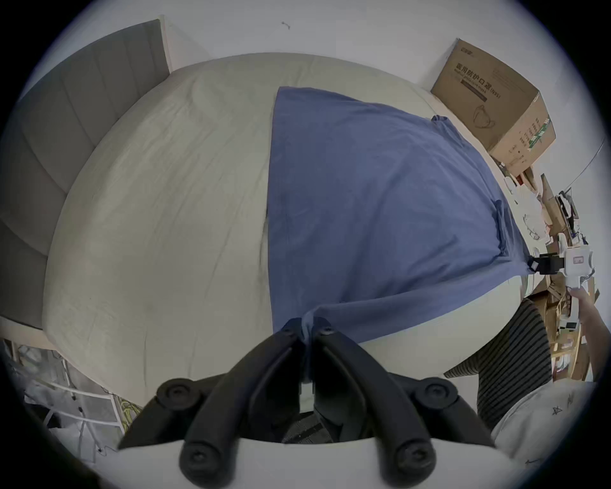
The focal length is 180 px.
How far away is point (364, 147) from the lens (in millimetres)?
251

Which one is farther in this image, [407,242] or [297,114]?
[297,114]

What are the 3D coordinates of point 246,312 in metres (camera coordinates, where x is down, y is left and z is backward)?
(0.060, 0.053, -0.150)

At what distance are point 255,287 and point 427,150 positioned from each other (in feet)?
1.346

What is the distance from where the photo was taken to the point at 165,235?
162 millimetres

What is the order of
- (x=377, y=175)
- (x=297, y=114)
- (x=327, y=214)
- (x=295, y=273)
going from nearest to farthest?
(x=295, y=273) < (x=327, y=214) < (x=377, y=175) < (x=297, y=114)

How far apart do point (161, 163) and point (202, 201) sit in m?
0.121

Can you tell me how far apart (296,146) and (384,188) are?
134 mm

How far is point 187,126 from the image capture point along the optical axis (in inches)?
9.10

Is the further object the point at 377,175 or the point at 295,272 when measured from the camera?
the point at 377,175

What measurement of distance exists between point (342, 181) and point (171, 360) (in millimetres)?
276

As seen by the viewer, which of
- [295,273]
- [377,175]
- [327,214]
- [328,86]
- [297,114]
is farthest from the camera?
[328,86]

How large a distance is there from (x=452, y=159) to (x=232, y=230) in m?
0.490

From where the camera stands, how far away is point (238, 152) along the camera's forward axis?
0.214 metres

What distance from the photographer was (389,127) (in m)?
0.298

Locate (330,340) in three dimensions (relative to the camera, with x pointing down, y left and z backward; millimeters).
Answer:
(46, -12, -80)

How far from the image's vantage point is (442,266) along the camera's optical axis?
0.191 m

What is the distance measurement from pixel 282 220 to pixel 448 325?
24.5cm

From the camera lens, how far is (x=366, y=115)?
30.1 cm

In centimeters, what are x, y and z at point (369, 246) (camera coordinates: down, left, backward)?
(0.1, -6.9, -18.7)

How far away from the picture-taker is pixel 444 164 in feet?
0.937

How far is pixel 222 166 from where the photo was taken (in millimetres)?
202

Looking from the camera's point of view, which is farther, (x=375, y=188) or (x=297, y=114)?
(x=297, y=114)
